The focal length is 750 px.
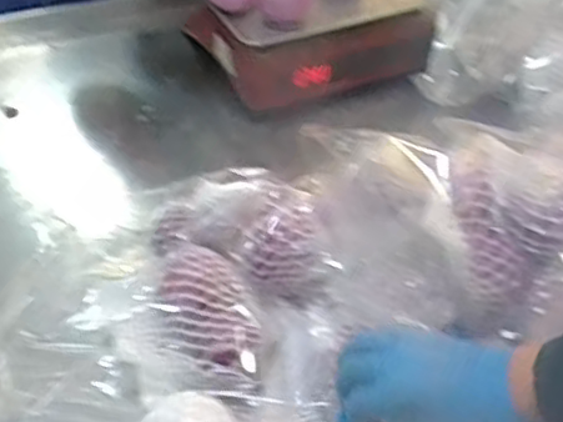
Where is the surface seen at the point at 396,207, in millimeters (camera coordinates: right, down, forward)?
(100, -3, 664)

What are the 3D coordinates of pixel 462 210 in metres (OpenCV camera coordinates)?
(0.165, -0.001, 0.700)

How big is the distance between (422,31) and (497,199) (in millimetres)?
387

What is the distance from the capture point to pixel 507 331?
690 mm

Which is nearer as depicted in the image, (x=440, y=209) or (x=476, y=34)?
(x=440, y=209)

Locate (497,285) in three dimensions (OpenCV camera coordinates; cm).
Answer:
(19.3, 6.6, 69.0)

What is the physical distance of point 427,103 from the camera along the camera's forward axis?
3.393 feet

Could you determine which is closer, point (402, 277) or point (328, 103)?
point (402, 277)

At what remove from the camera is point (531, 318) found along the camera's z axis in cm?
68.5

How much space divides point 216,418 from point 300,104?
1.993 feet

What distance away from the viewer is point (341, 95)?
3.587ft

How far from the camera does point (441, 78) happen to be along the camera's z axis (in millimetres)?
1012

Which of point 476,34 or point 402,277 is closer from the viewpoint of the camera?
point 402,277

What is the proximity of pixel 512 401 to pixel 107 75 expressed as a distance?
2.714 ft

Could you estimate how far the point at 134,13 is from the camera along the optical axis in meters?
1.317

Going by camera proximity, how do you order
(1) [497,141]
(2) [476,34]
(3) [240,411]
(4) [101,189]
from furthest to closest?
(2) [476,34] → (4) [101,189] → (1) [497,141] → (3) [240,411]

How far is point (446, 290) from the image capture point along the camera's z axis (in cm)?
66.0

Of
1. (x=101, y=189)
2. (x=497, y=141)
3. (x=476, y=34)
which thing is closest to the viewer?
(x=497, y=141)

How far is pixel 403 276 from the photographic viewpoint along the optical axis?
0.670 metres

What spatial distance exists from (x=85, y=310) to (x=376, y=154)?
0.321 metres

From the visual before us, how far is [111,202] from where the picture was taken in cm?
87.8

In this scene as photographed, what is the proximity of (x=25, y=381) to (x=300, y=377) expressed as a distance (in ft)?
0.860

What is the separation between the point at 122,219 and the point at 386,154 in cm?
32.7
